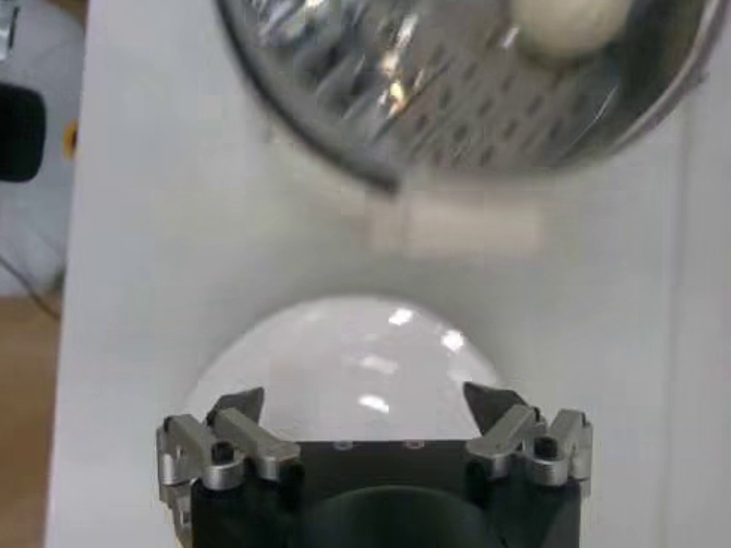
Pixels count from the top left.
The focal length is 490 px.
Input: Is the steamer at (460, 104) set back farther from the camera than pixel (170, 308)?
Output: no
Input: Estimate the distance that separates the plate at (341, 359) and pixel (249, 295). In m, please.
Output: 0.100 metres
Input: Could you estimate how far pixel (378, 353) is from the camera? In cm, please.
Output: 44.4 centimetres
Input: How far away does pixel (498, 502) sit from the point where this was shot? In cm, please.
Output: 14.3 centimetres
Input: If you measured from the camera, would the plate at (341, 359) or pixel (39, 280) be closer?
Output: the plate at (341, 359)
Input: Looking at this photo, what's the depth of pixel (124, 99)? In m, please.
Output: 0.421 metres
